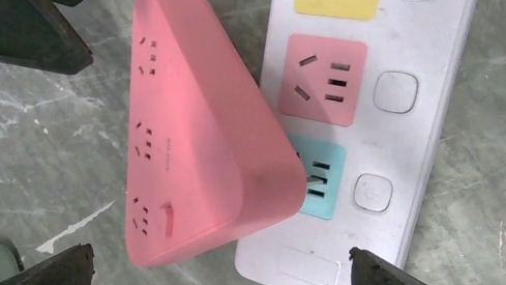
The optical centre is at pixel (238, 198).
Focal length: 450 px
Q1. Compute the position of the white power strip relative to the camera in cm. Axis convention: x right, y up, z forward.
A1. (6.1, 7.2, 16.6)

